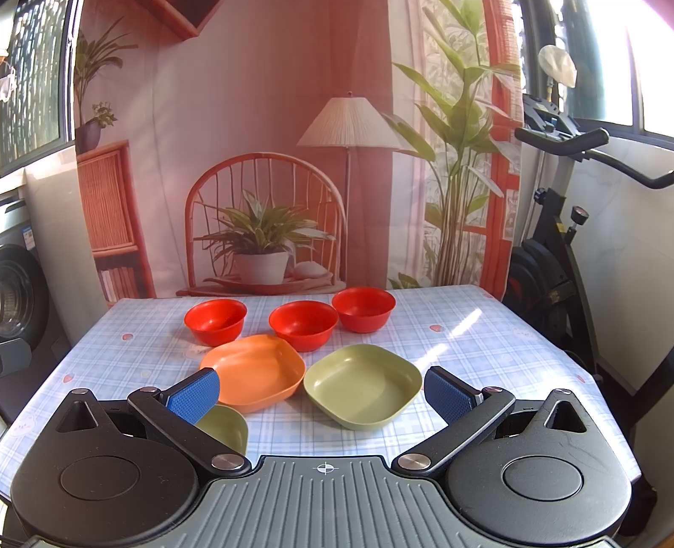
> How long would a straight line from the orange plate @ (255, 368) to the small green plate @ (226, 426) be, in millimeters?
Around 140 millimeters
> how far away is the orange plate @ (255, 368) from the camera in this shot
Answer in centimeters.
Around 48.7 centimeters
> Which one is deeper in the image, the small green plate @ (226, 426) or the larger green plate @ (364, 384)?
The larger green plate
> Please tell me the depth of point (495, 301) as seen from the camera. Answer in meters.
Around 0.702 meters
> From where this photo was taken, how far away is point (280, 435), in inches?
Around 14.5 inches
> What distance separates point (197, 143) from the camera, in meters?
Around 0.679 meters
